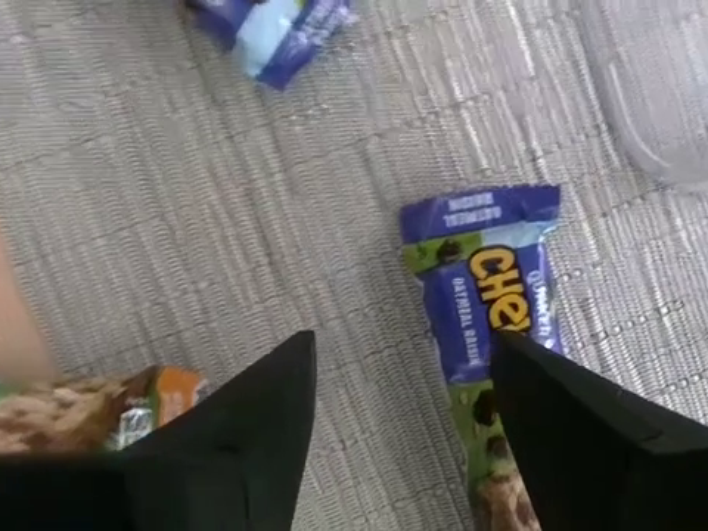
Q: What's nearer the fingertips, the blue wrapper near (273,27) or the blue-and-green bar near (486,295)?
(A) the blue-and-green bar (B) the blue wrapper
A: (A)
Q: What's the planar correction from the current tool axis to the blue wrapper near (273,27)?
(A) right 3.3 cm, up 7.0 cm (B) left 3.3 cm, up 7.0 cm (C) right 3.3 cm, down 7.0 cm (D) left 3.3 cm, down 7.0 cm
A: (B)
